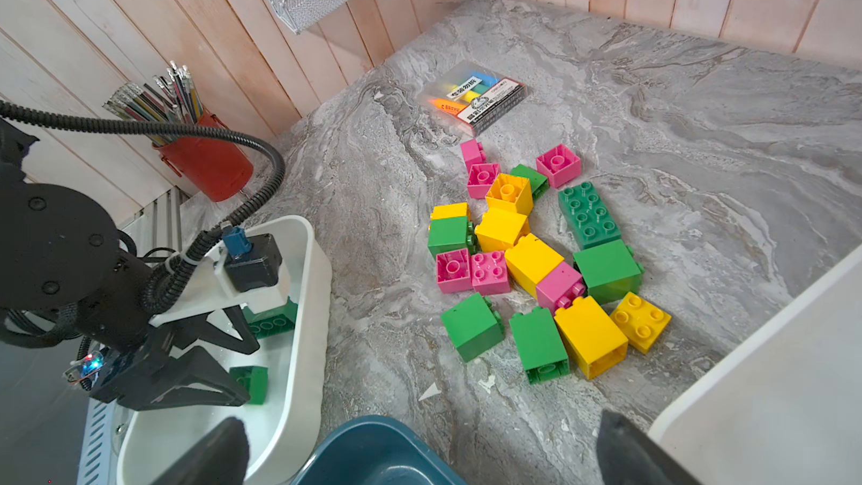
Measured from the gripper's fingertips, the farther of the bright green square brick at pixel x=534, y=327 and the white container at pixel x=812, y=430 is the white container.
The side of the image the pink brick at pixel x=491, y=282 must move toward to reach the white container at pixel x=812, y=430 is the right.
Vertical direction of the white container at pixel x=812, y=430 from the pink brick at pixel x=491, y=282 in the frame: down
